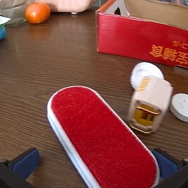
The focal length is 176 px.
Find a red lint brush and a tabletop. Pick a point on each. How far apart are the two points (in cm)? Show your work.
Red lint brush: pixel (101, 139), depth ≈ 13.7 cm
Tabletop: pixel (3, 96), depth ≈ 20.8 cm
Gap in the image plane ≈ 13.2 cm
Depth gap = 20.8 − 13.7 = 7.1 cm
Straight-line distance = √(gap in the image plane² + depth gap²) = √(13.2² + 7.1²) = 15.0 cm
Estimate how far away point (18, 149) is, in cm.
15.7
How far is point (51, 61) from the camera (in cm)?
26.5
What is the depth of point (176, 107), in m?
0.186
